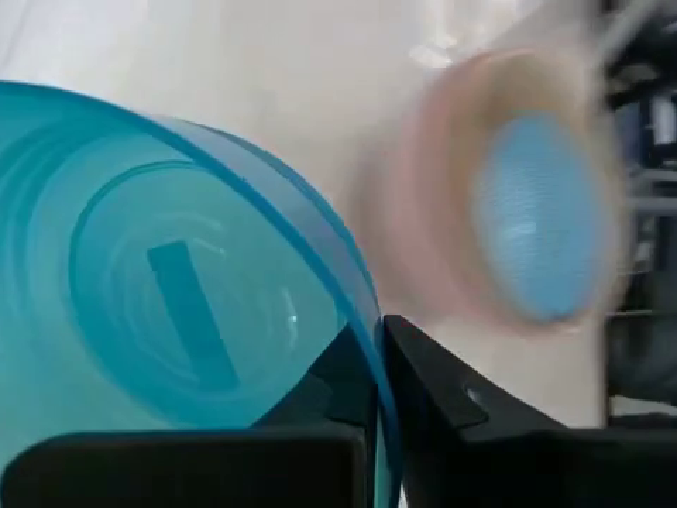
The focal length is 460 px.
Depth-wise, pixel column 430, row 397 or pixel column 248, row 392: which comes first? Pixel column 430, row 397.
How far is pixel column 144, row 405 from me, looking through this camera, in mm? ~144 mm.
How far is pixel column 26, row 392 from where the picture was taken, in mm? ~132 mm.
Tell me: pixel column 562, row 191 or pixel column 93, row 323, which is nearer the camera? Pixel column 93, row 323.
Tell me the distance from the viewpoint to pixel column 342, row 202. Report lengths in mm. ~310 mm.
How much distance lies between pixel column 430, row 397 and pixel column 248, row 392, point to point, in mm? ~87 mm.
